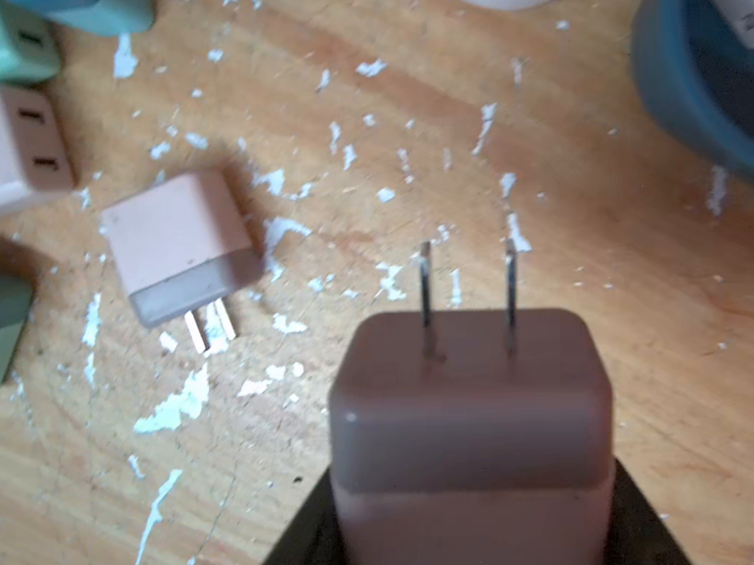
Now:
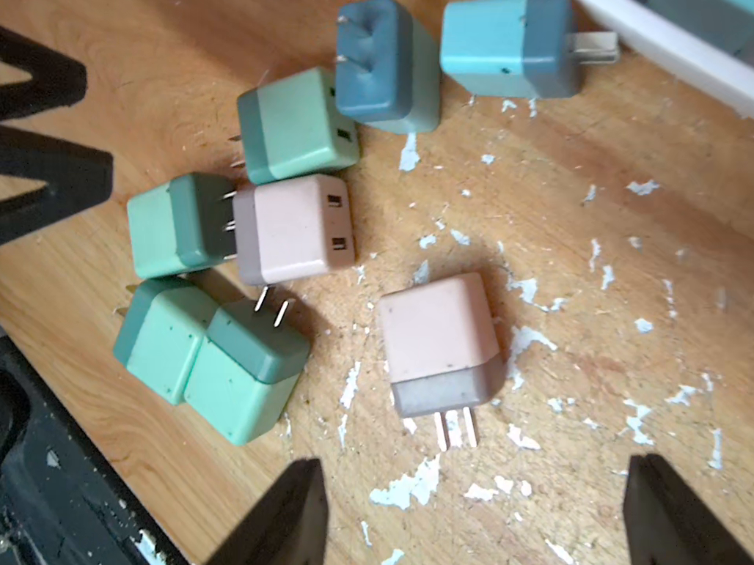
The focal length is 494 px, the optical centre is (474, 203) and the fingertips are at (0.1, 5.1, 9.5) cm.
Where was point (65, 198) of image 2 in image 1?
out of view
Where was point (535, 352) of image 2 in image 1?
[290, 240]
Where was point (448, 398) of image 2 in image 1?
[193, 294]
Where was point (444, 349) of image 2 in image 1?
[182, 247]
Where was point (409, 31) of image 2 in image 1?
out of view
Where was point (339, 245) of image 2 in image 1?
[47, 166]
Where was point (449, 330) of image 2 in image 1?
[186, 226]
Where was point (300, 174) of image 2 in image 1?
out of view
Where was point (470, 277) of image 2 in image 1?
[207, 174]
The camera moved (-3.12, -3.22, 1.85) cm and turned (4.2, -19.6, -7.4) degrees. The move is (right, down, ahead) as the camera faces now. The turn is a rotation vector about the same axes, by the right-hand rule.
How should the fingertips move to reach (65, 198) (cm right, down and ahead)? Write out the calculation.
Same point in image 1: out of view, so can't triangulate
Depth by eye: about 13.0 cm
Right of the camera = (x - centre x) * depth / focal length = (65 - 474) * 13.0 / 494 = -10.8 cm
Down from the camera = (y - centre y) * depth / focal length = (198 - 203) * 13.0 / 494 = -0.1 cm
From the fingertips = (right, down, depth) - fingertips = (-10.8, -0.1, 13.0) - (0.1, 5.1, 9.5) = (-10.9, -5.2, 3.5) cm
Between the fingers? no
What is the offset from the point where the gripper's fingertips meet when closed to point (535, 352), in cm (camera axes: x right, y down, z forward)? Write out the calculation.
Same point in image 1: (290, 240)
Lens distortion: small, but non-square pixels can throw off triangulation
Depth by eye: about 20.3 cm
Right of the camera: about 2.5 cm
Down from the camera: about 5.7 cm
From the fingertips = (right, down, depth) - fingertips = (2.5, 5.7, 20.3) - (0.1, 5.1, 9.5) = (2.4, 0.6, 10.8) cm
Between the fingers? no
